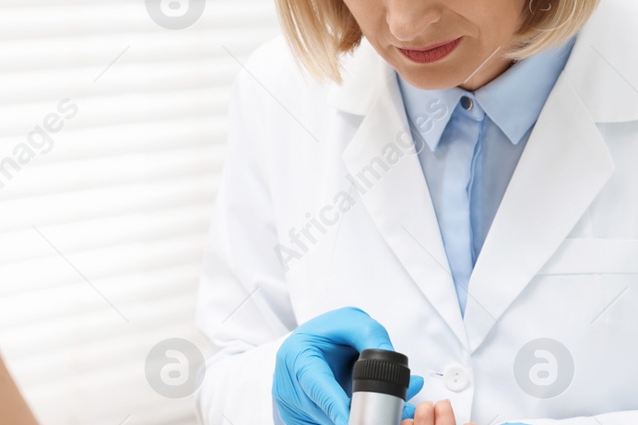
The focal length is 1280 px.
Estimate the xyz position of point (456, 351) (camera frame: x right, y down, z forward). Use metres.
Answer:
(0.14, 0.14, 1.27)

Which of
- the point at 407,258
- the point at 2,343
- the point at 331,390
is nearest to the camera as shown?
the point at 331,390

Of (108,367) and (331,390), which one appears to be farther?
(108,367)

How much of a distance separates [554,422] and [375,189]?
33cm

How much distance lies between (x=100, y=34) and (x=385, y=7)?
1107 millimetres

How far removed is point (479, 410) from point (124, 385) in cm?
117

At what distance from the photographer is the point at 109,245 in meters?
2.26

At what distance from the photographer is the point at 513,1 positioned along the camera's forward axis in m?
1.24

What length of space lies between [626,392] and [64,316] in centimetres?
120

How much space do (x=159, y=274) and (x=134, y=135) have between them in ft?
0.87

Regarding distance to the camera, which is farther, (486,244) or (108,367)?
(108,367)

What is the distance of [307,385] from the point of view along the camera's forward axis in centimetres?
113

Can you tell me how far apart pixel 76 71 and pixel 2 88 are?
16 cm

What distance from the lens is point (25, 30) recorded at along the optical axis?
6.92 feet

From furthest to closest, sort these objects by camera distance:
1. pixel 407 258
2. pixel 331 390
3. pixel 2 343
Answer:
pixel 2 343 > pixel 407 258 > pixel 331 390

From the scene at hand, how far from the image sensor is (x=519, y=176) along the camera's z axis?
1.28 meters

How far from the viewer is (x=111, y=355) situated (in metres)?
2.28

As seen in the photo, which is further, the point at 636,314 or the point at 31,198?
the point at 31,198

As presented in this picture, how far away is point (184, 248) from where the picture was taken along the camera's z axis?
2.40 meters

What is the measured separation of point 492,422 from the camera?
1258 mm

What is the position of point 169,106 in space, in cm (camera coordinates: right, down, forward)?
(-27, -19, 235)

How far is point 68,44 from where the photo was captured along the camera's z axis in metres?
2.19

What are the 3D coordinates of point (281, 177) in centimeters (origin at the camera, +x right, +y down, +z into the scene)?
(-4, -4, 144)
